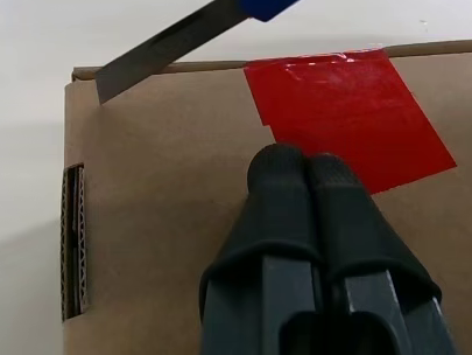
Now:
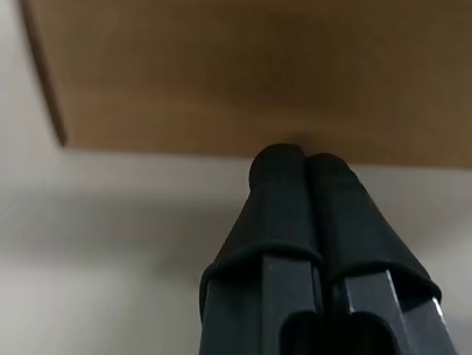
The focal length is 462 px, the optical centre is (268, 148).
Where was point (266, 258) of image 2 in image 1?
on the gripper
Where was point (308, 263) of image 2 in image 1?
on the gripper
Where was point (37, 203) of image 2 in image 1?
out of view
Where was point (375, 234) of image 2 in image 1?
on the gripper
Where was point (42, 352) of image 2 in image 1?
out of view
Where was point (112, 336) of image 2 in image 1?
out of view
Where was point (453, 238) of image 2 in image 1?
out of view
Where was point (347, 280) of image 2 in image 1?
on the gripper
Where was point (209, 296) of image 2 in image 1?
on the gripper
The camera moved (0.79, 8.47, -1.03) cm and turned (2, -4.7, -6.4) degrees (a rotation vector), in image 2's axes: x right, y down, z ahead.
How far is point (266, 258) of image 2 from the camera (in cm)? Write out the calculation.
Match in image 1: it moves with the camera, so can't triangulate
Depth ≈ 6.4 cm
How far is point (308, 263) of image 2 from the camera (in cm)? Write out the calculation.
Match in image 1: it moves with the camera, so can't triangulate
Depth ≈ 6.4 cm
